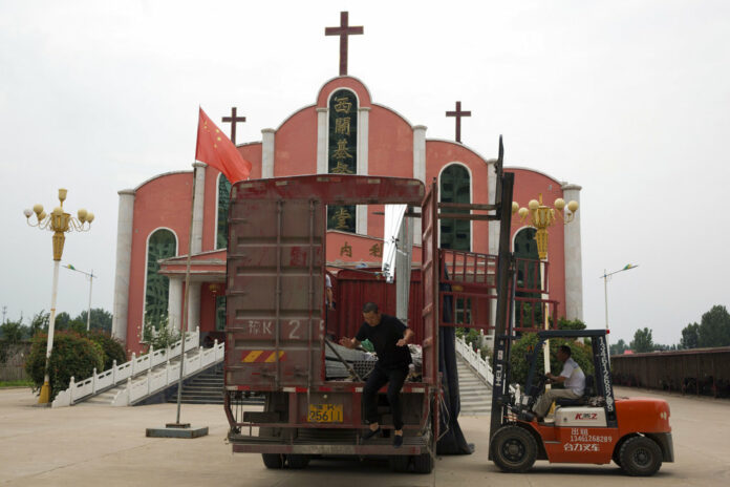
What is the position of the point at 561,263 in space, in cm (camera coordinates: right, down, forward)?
(1066, 111, 3894)

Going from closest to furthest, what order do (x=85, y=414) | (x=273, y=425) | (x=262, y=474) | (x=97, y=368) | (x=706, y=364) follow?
(x=273, y=425) → (x=262, y=474) → (x=85, y=414) → (x=97, y=368) → (x=706, y=364)

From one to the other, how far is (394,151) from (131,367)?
1877cm

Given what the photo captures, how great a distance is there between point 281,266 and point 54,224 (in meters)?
18.9

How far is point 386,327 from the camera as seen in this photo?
25.9 feet

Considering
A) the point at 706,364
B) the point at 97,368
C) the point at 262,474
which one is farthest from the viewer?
the point at 706,364

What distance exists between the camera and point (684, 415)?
2289cm

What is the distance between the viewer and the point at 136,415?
2039cm

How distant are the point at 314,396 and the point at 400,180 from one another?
2.59 meters

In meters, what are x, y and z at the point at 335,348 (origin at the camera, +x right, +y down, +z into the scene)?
(-0.37, 1.30, 8.88)

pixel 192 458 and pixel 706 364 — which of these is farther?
pixel 706 364

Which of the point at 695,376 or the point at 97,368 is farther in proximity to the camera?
the point at 695,376

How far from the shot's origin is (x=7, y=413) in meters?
20.5

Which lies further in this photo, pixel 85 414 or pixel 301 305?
pixel 85 414

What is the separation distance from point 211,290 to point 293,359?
31.2 meters

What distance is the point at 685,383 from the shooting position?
36.9 meters

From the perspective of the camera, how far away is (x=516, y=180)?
3888 centimetres

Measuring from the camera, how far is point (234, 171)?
17375 mm

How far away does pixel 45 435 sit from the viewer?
1461 centimetres

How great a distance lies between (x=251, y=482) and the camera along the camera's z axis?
9188mm

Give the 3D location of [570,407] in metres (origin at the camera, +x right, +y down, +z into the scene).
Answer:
(2.92, 2.34, 10.24)

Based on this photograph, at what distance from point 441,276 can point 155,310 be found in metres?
30.2

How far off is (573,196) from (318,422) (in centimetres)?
3379
